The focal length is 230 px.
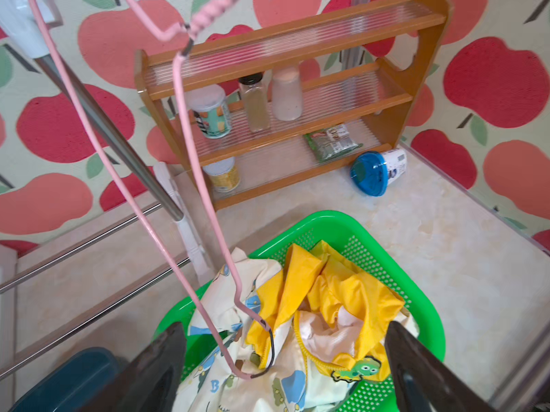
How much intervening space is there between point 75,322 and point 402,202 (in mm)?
711

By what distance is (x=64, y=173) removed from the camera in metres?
0.51

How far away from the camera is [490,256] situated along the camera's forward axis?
0.44m

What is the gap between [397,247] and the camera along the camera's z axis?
467 mm

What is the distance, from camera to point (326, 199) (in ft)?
1.79

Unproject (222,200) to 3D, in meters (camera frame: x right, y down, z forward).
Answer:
(-0.120, -0.013, 0.547)

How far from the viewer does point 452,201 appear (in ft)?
1.66

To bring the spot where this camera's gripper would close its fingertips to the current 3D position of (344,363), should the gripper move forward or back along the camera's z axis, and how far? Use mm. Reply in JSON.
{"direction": "forward", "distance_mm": 156}

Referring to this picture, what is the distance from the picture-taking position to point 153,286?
480 mm

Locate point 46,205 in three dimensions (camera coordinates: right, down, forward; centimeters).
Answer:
(-50.2, -0.1, 53.4)

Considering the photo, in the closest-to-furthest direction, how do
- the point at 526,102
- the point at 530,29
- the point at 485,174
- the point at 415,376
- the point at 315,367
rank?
the point at 415,376, the point at 315,367, the point at 530,29, the point at 526,102, the point at 485,174

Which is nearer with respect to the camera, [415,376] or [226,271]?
[415,376]

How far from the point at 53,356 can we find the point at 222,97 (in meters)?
0.53

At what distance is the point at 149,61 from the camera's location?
13.86 inches

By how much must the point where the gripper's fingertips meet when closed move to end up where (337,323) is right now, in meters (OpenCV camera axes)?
(0.079, 0.096, 0.208)

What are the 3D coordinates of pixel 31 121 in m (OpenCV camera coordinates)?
(-0.430, -0.142, 0.428)

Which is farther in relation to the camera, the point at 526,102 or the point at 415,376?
the point at 526,102

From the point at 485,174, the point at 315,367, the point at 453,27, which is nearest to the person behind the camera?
the point at 315,367

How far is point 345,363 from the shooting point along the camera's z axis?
0.25m

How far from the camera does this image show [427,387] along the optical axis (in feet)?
0.22

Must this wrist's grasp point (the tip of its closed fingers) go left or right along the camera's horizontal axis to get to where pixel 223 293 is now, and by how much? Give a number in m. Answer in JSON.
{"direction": "left", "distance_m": 0.078}

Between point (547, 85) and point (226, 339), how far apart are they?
65.6 centimetres

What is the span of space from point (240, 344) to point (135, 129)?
473 millimetres

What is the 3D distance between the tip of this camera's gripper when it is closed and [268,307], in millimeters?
270

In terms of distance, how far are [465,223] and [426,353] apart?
1.785 feet

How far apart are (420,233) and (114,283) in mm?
646
